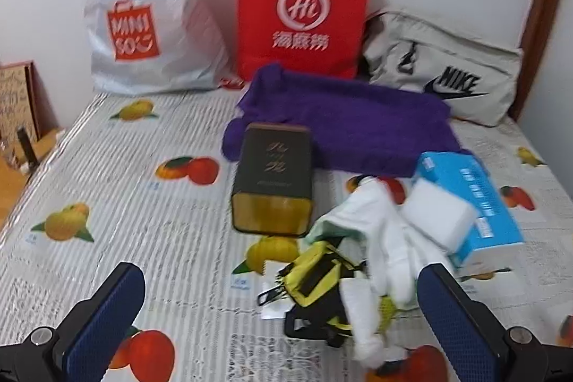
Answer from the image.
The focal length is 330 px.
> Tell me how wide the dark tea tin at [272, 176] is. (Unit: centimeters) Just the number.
7.8
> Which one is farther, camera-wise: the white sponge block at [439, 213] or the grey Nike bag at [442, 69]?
grey Nike bag
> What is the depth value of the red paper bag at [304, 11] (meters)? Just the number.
0.512
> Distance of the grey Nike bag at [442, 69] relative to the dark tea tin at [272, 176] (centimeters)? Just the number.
42.1
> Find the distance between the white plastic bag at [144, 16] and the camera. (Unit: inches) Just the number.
16.4
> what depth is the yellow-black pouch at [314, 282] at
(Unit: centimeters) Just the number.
28.0
